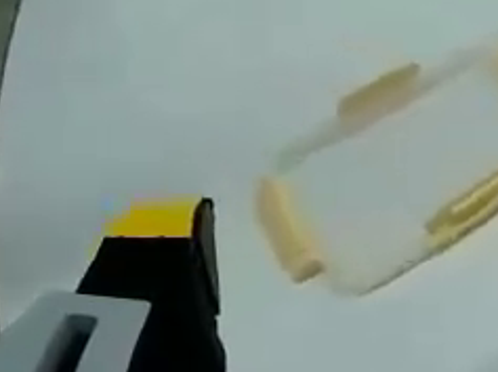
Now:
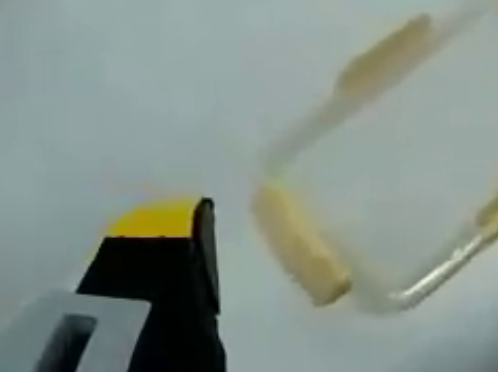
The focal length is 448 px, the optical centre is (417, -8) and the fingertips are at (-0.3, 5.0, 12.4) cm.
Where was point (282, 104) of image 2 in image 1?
[292, 121]
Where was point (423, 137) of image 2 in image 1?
[400, 161]
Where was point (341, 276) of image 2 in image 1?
[317, 260]
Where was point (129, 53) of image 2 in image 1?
[166, 66]
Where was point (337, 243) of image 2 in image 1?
[321, 236]
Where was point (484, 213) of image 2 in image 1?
[432, 223]
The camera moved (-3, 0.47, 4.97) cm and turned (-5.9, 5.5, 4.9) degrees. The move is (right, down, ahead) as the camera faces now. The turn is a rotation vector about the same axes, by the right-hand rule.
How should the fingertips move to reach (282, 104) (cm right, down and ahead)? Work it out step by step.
Same point in image 1: (292, 121)
Lens distortion: noticeable, but triangulation still works here
Without the rotation = (292, 121) rotated by (5.9, -5.5, -4.9) degrees = (258, 87)
Shift in x = 258 - 282 = -24 px
Pixels from centre = 258 - 417 = -159 px
Depth = (focal length * move right - pixels from centre * move ahead) / shift = (448 * (-3) - (-159) * 4.97) / (-24) = (-1344 - (-790.23)) / (-24) = -553.77 / (-24) = 23.1 cm
Right of the camera ~ -7.4 cm
Down from the camera ~ 6.1 cm
From the fingertips = (right, down, depth) - fingertips = (-7.4, 6.1, 23.1) - (-0.3, 5.0, 12.4) = (-7.1, 1.1, 10.7) cm
Is that point where the fingertips would close? no
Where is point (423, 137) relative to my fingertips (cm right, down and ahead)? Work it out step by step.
Same point in image 1: (400, 161)
Lens distortion: small
Without the rotation = (400, 161) rotated by (5.9, -5.5, -4.9) degrees = (370, 114)
Shift in x = 370 - 423 = -53 px
Pixels from centre = 370 - 417 = -47 px
Depth = (focal length * move right - pixels from centre * move ahead) / shift = (448 * (-3) - (-47) * 4.97) / (-53) = (-1344 - (-233.59)) / (-53) = -1110.41 / (-53) = 21.0 cm
Right of the camera ~ 0.3 cm
Down from the camera ~ 7.0 cm
From the fingertips = (right, down, depth) - fingertips = (0.3, 7.0, 21.0) - (-0.3, 5.0, 12.4) = (0.6, 2.0, 8.6) cm
Is that point where the fingertips would close? no
